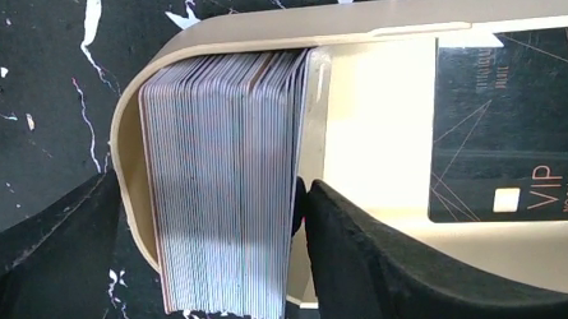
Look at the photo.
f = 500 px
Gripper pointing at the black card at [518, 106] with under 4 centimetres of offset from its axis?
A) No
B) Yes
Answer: A
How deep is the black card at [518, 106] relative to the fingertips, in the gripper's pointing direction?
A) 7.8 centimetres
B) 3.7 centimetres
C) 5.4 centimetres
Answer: B
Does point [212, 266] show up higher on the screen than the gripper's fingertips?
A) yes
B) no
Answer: B
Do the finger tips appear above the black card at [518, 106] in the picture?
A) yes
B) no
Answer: B
